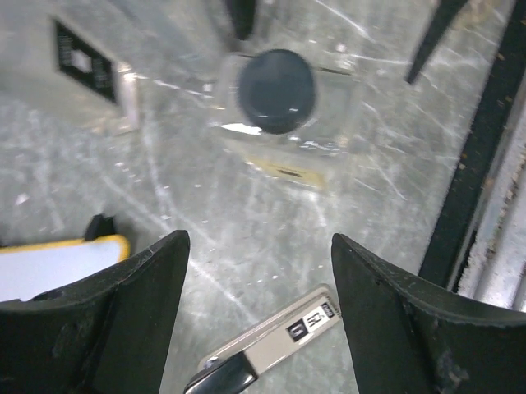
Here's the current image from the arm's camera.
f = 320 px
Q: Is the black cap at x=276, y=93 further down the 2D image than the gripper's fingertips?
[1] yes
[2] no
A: 2
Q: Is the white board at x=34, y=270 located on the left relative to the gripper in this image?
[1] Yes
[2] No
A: 1
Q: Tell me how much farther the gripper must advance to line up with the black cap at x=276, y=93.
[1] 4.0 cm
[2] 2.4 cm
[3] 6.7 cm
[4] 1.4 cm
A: 1
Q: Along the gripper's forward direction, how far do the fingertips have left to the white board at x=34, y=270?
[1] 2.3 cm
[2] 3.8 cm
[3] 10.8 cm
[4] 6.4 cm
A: 4
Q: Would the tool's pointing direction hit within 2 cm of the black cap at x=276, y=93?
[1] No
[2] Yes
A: 1
